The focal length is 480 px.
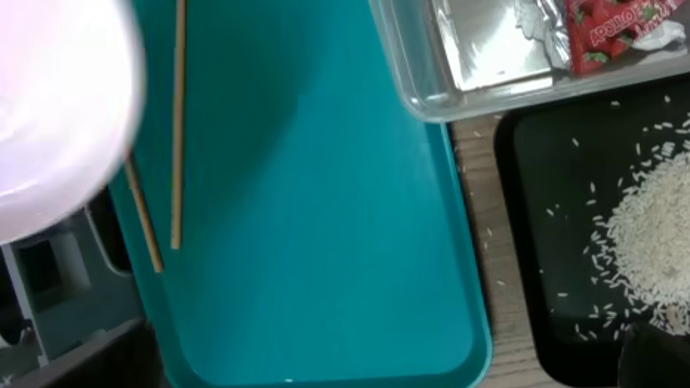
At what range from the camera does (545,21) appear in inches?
10.01

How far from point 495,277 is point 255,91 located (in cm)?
23.1

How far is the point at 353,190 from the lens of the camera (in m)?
0.368

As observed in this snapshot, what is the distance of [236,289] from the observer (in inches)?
16.87

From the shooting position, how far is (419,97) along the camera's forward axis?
0.296 meters

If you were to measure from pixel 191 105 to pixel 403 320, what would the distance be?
0.800 ft

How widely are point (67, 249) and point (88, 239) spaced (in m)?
0.018

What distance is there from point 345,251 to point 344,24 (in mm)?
171

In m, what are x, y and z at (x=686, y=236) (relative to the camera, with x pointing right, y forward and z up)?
(0.217, 0.288, -0.027)

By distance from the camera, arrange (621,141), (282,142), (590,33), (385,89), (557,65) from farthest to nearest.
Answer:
1. (282,142)
2. (385,89)
3. (621,141)
4. (557,65)
5. (590,33)

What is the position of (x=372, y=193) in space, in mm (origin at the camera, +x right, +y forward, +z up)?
(21, 363, 1)

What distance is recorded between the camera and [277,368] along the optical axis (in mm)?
431

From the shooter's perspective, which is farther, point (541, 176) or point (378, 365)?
point (378, 365)

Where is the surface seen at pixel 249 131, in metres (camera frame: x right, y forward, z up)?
(-0.075, 0.390, 0.051)

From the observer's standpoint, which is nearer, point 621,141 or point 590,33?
point 590,33

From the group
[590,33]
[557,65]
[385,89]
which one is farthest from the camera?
[385,89]

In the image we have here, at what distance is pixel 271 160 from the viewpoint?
389mm

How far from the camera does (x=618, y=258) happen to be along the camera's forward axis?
1.005ft

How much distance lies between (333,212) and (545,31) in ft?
0.658

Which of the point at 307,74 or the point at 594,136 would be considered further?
the point at 307,74

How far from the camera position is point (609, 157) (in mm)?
296

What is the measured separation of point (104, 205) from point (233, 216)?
119 millimetres

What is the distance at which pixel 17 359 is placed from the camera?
1.369ft
